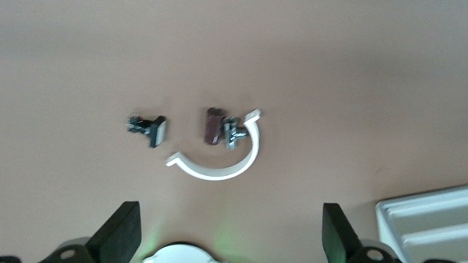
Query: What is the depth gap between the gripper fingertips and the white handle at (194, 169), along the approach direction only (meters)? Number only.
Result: 0.411
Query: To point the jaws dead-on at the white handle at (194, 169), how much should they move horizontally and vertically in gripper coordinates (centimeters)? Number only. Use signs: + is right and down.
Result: (-9.7, 9.9)
